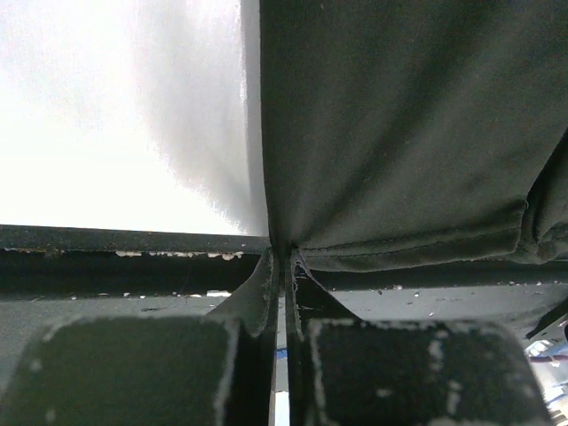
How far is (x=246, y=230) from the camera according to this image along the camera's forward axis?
5.43 inches

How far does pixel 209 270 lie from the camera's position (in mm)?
156

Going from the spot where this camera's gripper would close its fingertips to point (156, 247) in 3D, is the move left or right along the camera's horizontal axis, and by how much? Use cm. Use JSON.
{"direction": "left", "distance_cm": 5.2}

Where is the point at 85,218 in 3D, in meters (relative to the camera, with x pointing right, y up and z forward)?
(-0.065, -0.001, 0.111)

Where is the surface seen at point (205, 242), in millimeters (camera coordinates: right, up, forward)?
(-35, -12, 149)

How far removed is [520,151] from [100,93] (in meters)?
0.156

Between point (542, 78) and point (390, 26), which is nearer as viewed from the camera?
point (390, 26)

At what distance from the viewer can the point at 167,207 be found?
11.7 cm

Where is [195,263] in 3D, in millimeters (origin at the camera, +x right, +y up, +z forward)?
(-41, -21, 155)

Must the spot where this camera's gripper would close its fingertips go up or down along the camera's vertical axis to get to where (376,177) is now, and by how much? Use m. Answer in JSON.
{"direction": "up", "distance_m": 0.033}

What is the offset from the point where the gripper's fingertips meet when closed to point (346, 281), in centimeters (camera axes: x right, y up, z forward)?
(3.4, -1.8, 3.7)

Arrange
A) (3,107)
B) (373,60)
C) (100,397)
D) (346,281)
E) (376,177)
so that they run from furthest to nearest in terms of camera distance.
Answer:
1. (346,281)
2. (376,177)
3. (373,60)
4. (3,107)
5. (100,397)

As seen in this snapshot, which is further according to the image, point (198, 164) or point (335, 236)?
point (335, 236)

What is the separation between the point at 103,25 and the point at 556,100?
150mm

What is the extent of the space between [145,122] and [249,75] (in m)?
0.031

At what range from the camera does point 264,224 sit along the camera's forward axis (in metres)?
0.141

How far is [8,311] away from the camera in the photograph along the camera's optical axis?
12.6 cm

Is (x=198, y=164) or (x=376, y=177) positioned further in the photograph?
(x=376, y=177)

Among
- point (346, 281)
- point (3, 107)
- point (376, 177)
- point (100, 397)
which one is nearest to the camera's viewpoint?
point (100, 397)

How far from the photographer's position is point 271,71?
97 mm

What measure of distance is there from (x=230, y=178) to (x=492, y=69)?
96 millimetres

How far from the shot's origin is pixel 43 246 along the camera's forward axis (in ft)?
0.413

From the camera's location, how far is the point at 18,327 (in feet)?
0.440

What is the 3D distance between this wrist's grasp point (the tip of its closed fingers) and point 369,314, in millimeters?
92

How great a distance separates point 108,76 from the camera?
0.278 feet

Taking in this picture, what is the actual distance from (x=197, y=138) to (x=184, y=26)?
0.031m

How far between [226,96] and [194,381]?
3.25 inches
